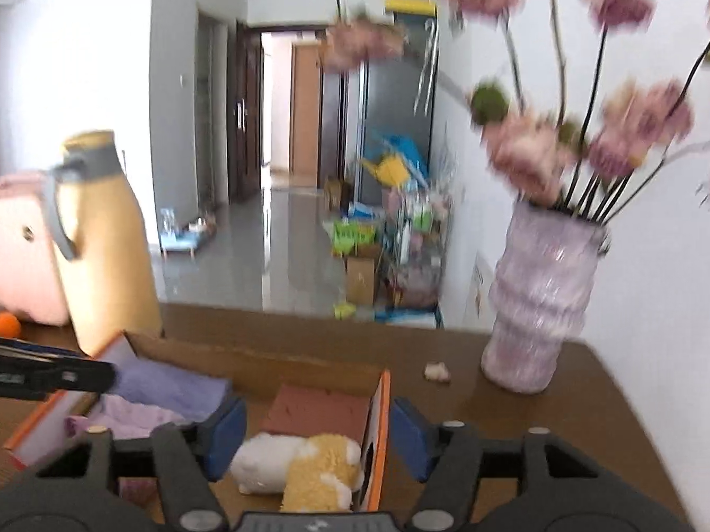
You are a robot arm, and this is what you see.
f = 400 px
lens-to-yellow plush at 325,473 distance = 1 ft.
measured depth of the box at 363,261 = 7 ft.
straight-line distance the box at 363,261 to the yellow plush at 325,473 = 6 ft.
